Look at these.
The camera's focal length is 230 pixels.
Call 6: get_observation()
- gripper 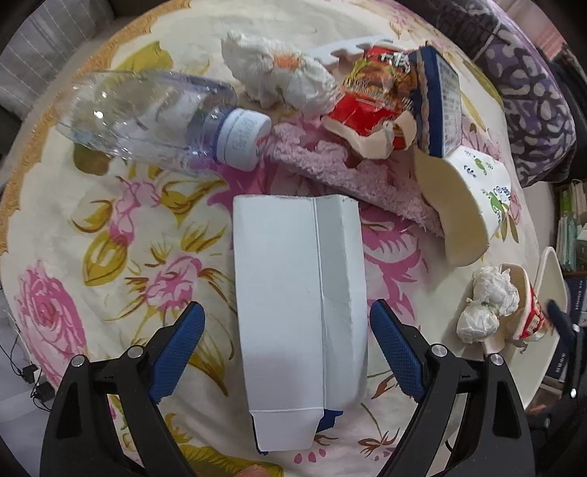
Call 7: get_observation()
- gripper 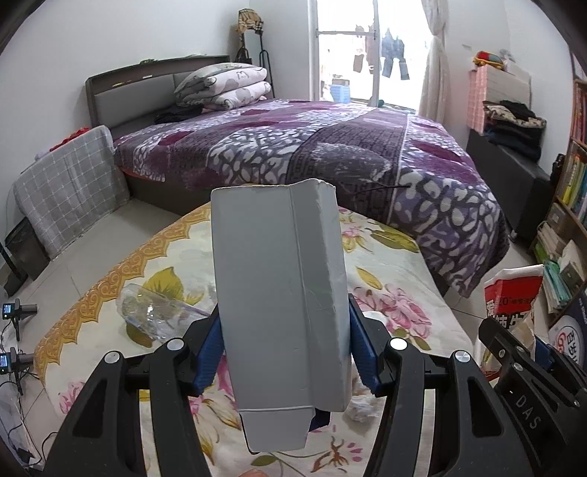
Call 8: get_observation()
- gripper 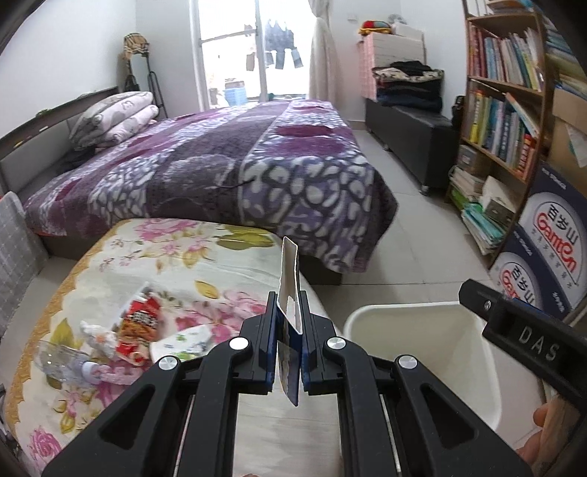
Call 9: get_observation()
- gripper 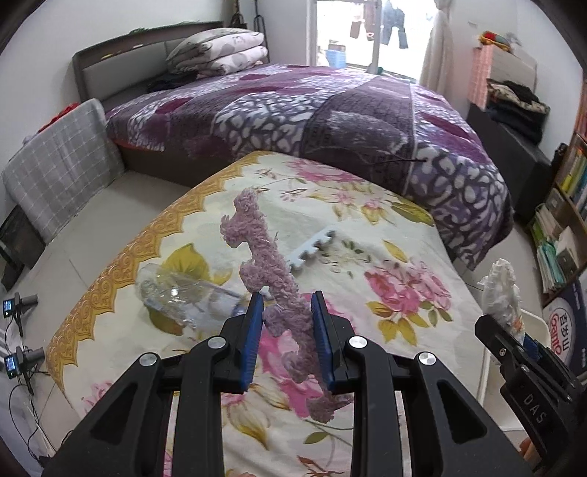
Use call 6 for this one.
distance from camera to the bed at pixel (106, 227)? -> 11.9 cm
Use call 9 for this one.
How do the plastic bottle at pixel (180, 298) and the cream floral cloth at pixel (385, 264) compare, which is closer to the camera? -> the plastic bottle
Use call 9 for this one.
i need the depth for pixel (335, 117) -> 50.4 cm
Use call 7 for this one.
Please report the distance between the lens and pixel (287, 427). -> 8.6 cm
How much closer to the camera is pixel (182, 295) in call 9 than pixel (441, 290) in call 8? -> 32.3 cm
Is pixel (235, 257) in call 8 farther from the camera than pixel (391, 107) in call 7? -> no
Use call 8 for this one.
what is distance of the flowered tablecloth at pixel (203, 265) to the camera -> 36.1 cm
